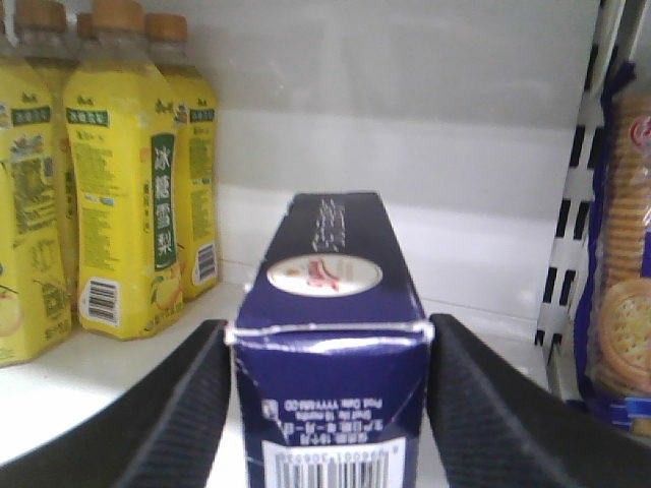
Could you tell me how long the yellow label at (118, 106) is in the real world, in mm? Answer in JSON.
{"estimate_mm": 175}
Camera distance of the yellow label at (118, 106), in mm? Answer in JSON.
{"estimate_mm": 301}
